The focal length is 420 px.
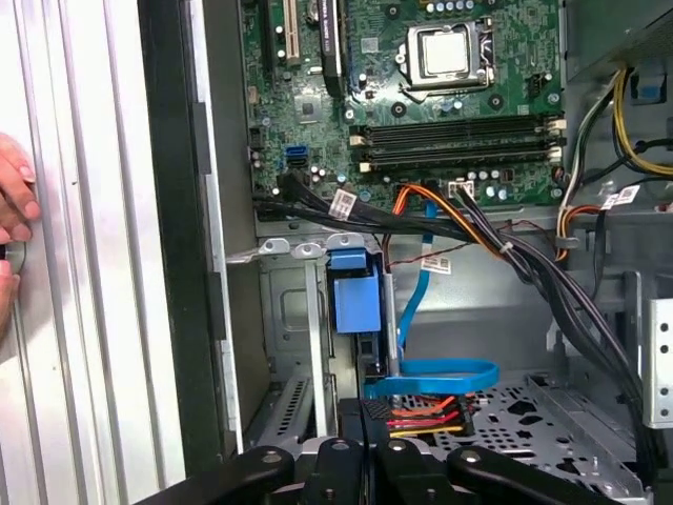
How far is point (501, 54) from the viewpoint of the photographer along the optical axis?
32.1 cm

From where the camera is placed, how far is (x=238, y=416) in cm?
19.9

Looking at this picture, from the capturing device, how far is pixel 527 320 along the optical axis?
1.162ft

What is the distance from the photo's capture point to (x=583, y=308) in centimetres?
25.1

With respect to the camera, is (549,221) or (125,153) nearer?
(549,221)

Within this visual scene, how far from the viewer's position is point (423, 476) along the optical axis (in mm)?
99

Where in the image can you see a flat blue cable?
[447, 375]

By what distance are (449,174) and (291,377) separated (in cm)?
21.4

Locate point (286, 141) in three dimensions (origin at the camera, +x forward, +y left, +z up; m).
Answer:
(0.336, 0.039, 0.094)

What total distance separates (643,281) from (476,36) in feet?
0.697

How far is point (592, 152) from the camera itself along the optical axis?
1.086 ft

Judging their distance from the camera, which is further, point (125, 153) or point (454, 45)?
point (125, 153)

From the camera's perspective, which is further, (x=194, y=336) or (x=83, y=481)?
(x=83, y=481)

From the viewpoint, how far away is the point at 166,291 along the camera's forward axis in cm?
18.9

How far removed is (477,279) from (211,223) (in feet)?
0.800

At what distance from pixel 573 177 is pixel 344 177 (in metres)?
0.176

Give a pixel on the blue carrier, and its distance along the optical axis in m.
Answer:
[351, 300], 0.201 m

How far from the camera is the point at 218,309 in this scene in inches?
7.61

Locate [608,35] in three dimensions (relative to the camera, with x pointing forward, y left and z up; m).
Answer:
(0.274, -0.182, 0.149)
